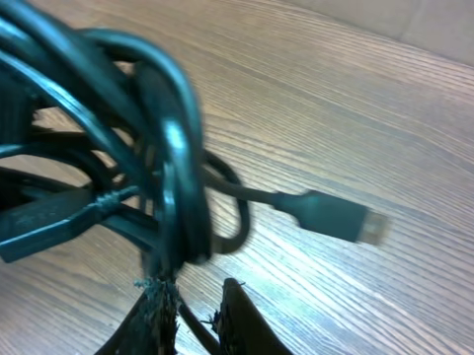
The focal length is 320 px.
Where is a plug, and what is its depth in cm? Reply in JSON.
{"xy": [329, 215], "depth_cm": 11.2}
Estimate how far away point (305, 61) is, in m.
0.50
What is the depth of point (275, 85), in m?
0.49
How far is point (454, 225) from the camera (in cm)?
38.5
